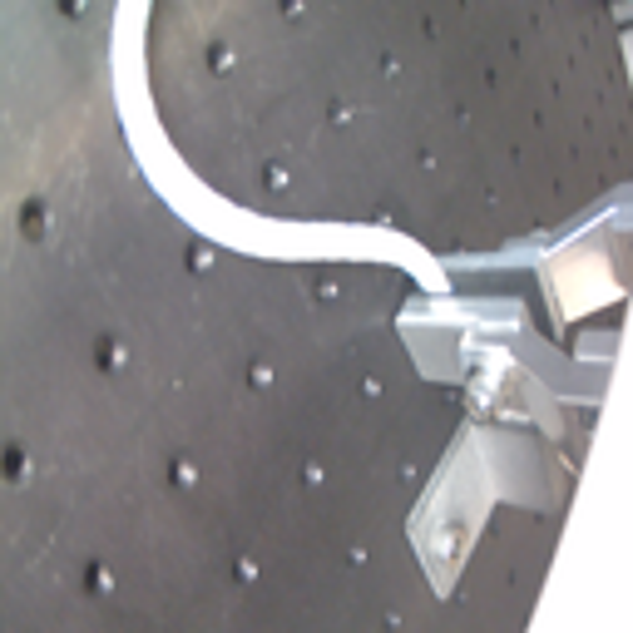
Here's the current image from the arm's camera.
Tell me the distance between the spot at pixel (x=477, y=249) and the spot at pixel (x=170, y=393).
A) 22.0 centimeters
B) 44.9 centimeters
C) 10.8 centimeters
C
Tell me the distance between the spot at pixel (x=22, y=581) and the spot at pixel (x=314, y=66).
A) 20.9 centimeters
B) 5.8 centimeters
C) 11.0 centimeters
C
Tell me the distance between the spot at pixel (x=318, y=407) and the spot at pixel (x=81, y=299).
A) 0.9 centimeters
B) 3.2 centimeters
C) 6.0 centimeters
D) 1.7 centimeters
C
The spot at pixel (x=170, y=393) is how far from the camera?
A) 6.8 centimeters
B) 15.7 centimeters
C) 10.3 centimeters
C
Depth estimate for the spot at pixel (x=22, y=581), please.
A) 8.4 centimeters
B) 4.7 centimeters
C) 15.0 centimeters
A
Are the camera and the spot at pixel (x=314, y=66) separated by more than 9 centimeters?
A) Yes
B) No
A
